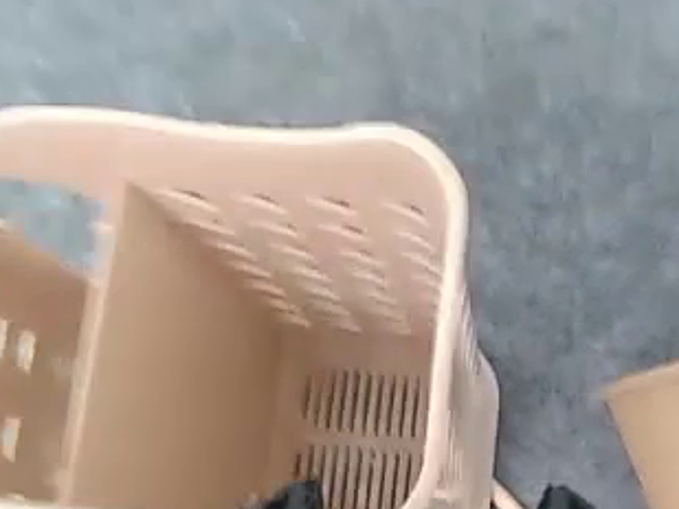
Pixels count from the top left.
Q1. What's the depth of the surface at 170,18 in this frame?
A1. 15.2 inches

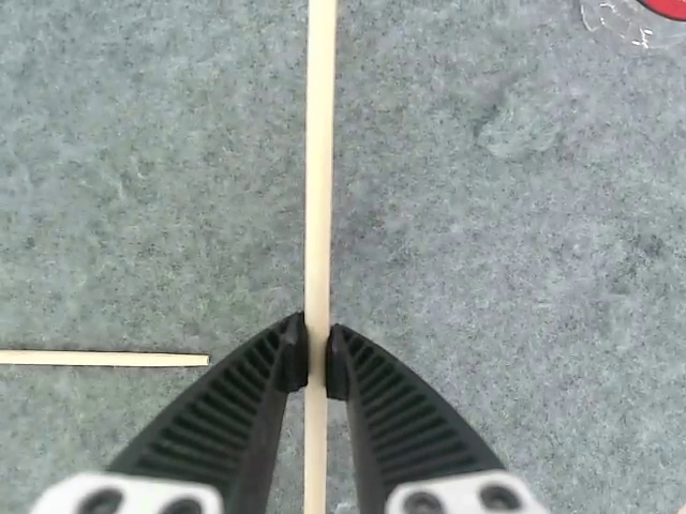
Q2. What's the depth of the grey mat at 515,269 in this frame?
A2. 9.2 inches

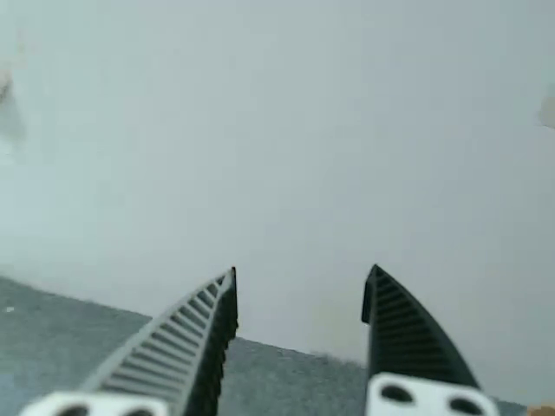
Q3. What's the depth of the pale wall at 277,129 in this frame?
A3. 14.4 inches

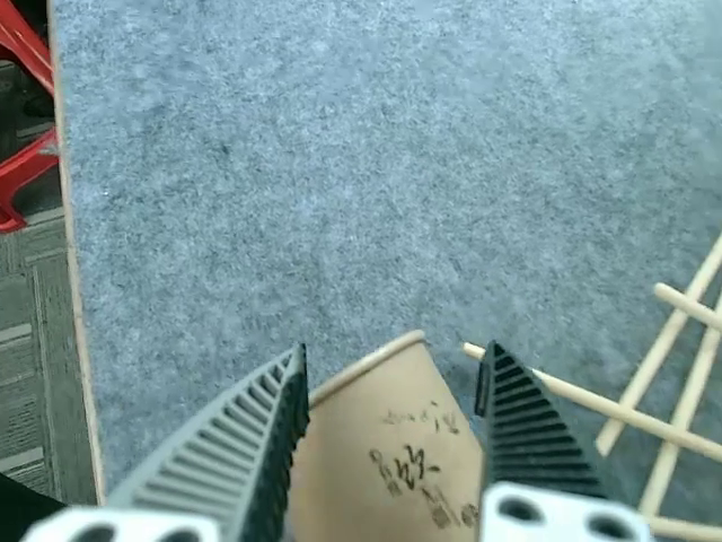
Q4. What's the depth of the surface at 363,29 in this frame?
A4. 8.2 inches

